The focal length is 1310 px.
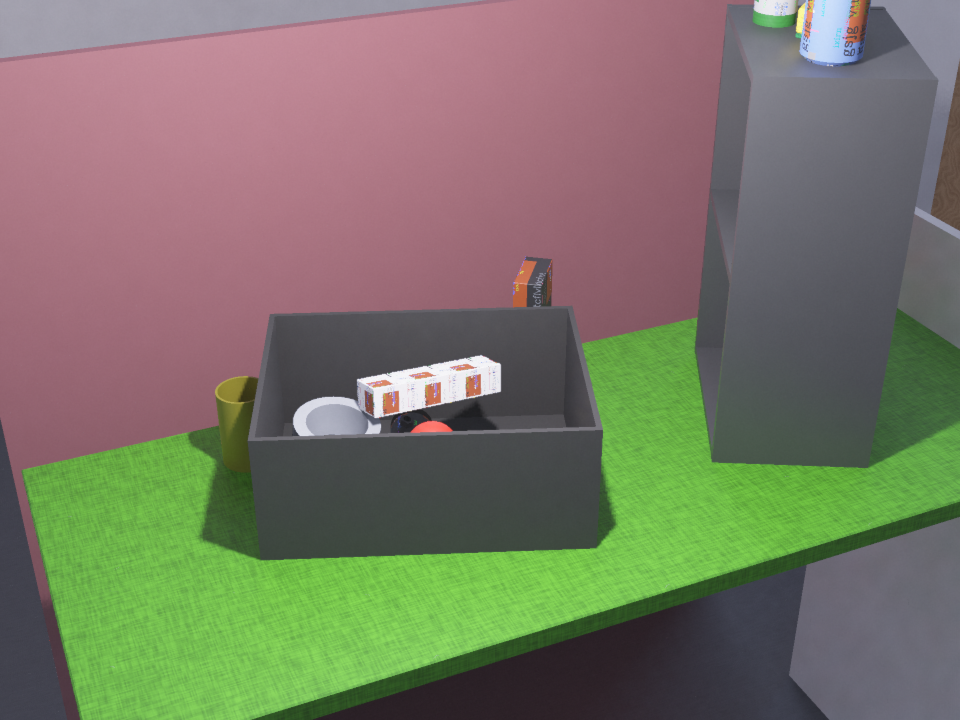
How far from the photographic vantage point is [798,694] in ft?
8.495

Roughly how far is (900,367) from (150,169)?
1.155m

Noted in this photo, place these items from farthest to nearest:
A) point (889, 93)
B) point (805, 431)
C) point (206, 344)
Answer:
point (206, 344) > point (805, 431) > point (889, 93)

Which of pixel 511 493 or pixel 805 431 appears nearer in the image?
pixel 511 493

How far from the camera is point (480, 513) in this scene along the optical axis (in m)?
1.531

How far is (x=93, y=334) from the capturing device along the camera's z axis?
6.724ft

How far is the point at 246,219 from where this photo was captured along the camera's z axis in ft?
6.772

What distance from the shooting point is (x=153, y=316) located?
81.77 inches

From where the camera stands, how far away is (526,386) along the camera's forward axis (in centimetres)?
179.1

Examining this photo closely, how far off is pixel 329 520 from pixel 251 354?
71.7 centimetres

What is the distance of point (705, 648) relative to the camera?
106.39 inches

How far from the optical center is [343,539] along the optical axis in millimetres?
1539

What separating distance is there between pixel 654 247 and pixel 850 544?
94.1cm

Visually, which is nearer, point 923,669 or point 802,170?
point 802,170

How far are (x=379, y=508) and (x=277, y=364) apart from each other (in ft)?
1.010

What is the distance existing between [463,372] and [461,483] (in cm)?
17.2

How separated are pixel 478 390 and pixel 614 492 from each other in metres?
0.218

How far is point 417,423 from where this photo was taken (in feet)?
5.492

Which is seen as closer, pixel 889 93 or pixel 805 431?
pixel 889 93

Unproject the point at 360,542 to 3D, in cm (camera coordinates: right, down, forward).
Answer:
(-14.1, 21.5, 154.2)

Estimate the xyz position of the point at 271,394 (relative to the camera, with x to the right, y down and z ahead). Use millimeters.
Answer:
(-263, 43, 1648)

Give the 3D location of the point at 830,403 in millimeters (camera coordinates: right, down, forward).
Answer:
(446, 55, 1664)

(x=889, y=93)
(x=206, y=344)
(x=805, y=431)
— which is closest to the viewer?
(x=889, y=93)
